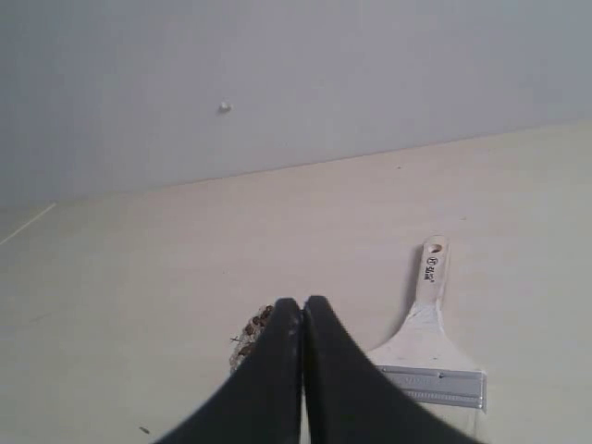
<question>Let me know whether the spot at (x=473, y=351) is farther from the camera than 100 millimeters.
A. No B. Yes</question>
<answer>B.</answer>
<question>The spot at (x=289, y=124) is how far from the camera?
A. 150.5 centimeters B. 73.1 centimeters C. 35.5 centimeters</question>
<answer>B.</answer>
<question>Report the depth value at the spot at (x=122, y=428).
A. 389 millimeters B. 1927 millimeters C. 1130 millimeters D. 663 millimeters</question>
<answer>A.</answer>
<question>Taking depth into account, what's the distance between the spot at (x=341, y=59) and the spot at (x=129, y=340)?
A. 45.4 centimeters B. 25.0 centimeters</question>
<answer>A.</answer>
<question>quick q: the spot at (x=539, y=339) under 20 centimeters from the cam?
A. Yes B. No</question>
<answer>B.</answer>
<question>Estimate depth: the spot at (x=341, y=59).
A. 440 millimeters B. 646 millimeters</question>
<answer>B.</answer>
